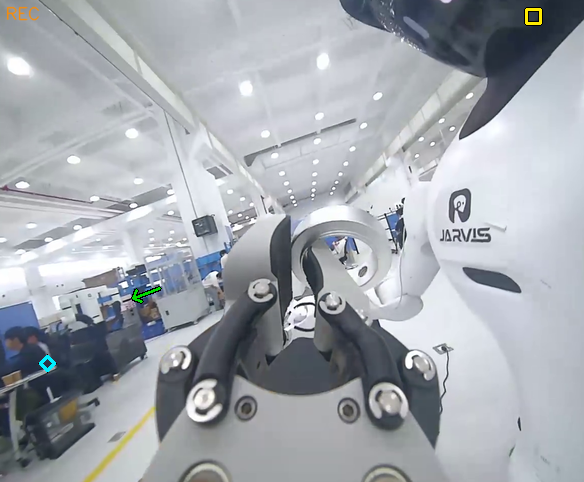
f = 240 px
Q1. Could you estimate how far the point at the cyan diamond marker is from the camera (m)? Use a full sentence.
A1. Measured from the camera, the point at the cyan diamond marker is 2.53m away.

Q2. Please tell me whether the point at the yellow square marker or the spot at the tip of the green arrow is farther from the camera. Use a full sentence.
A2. Of the point at the yellow square marker and the spot at the tip of the green arrow, the more remote from the camera is the spot at the tip of the green arrow.

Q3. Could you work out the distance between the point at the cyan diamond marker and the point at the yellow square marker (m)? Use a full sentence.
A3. The distance from the point at the cyan diamond marker to the point at the yellow square marker is 4.08m.

